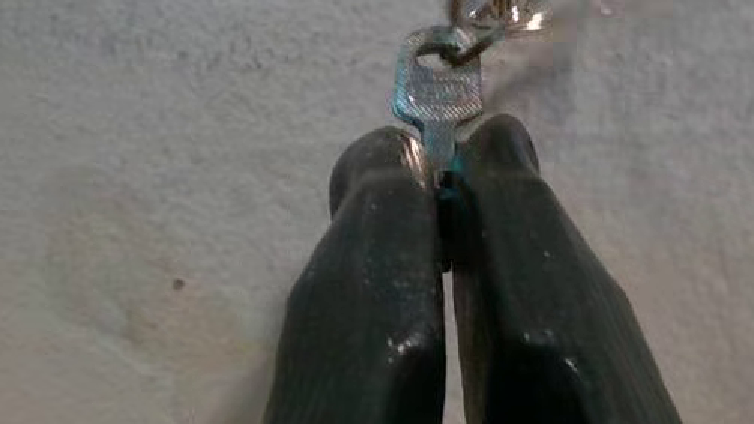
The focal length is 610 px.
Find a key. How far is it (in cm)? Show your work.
Position in the image: (439, 93)
Endpoints: (392, 101), (481, 101)
Size in the image = 481 − 392 = 89 px
Real size ≈ 1.7 cm
Depth = focal length × real size / size in the image = 610 × 1.7 / 89 = 11.7 cm
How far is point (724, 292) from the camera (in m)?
0.125
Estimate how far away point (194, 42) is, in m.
0.151
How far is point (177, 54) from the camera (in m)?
0.154
